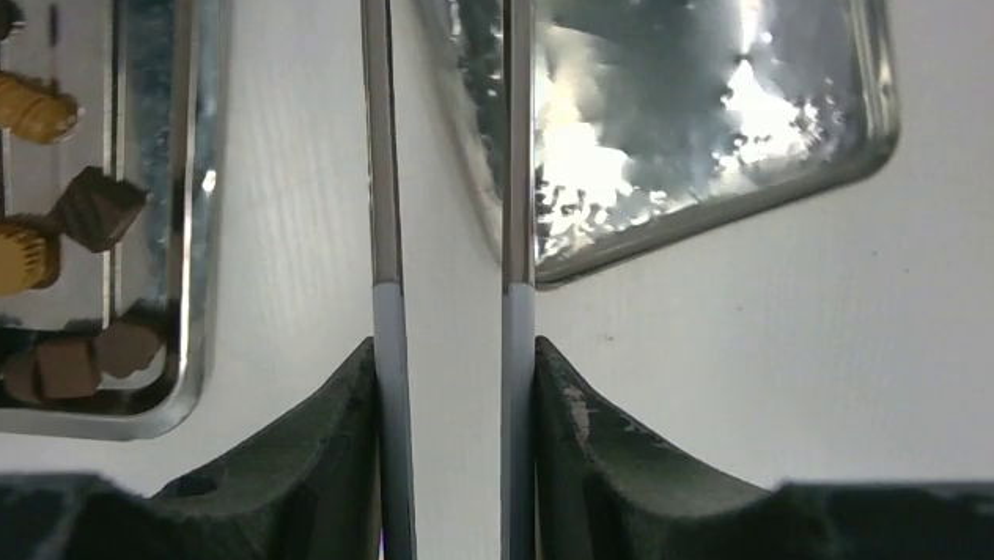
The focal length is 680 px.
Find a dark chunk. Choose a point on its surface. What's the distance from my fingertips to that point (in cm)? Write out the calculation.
Where the fingertips would meet: pixel (458, 348), depth ≈ 14.9 cm
Dark chunk: pixel (101, 202), depth ≈ 26.8 cm
Forward = object depth - fingertip depth = 26.8 - 14.9 = 11.9 cm
Right of the fingertips ≈ -14.3 cm
Down from the fingertips ≈ -4.3 cm
Straight-line distance = √(forward² + right² + down²) = √(11.9² + (-14.3)² + (-4.3)²) = 19.1 cm
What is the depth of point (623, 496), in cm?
6.5
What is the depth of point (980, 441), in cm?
35.9
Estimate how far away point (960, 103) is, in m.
0.304
